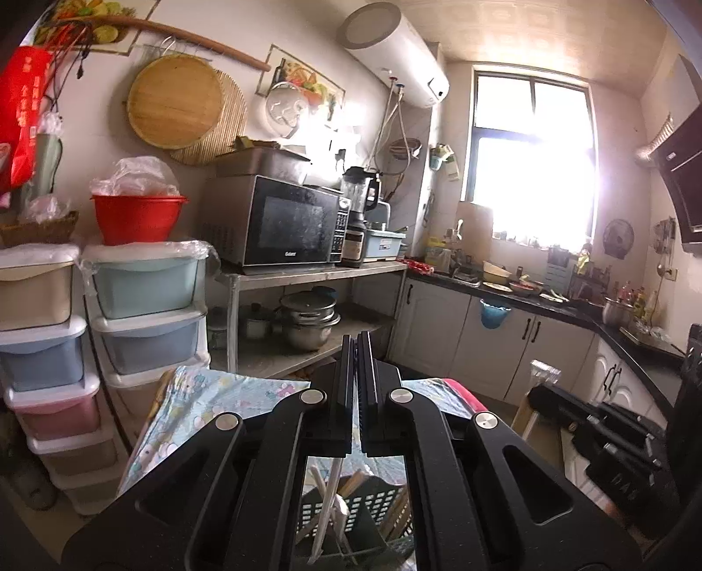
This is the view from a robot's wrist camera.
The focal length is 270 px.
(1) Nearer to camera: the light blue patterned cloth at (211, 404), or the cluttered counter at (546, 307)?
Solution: The light blue patterned cloth.
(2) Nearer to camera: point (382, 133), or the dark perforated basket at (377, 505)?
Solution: The dark perforated basket at (377, 505).
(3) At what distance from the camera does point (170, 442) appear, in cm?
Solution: Approximately 33.1 centimeters.
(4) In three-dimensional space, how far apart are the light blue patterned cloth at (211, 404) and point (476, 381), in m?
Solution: Approximately 1.472 meters.
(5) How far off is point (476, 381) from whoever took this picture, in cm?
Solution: Approximately 143.6 centimeters.
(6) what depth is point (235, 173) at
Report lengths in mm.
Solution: Approximately 735 millimeters.
